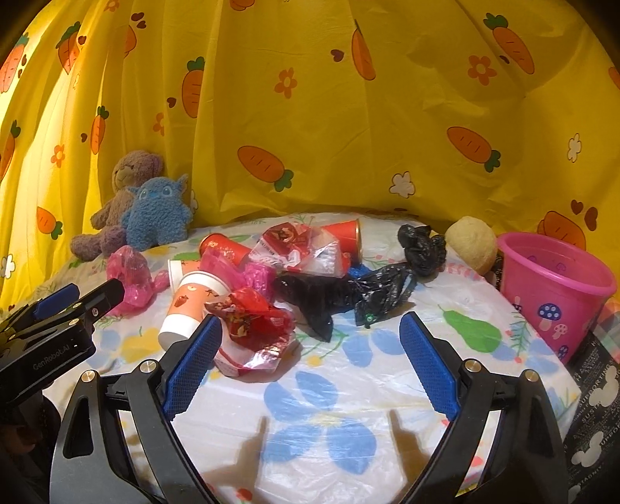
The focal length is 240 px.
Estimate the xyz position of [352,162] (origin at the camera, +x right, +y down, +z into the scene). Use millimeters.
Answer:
(97, -200, 493)

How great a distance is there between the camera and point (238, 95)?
0.499 m

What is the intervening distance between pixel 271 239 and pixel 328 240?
3.51 inches

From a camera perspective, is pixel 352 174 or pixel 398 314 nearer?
pixel 398 314

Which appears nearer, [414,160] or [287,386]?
[287,386]

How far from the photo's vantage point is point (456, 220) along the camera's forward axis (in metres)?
0.534

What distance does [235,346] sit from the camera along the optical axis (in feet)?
0.592

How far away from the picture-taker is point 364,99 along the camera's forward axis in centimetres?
40.2

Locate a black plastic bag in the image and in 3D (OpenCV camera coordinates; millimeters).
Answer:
[341,295], at (38, 47, 272)

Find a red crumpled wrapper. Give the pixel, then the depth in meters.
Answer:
(251, 321), 0.182 meters

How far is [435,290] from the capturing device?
11.82 inches

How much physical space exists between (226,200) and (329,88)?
14.24 inches

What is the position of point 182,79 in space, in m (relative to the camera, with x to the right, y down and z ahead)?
(-0.334, -0.463, 0.444)

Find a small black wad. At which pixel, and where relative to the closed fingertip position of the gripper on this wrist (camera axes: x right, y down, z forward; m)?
[422,248], offset (0.165, -0.044, 0.190)

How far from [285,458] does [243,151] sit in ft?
2.061

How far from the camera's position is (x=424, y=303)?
0.278 meters

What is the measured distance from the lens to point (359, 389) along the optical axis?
6.98 inches

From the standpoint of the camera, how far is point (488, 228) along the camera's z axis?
43.8 centimetres

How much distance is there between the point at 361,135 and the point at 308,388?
0.464 metres

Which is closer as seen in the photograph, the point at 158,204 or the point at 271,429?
the point at 271,429
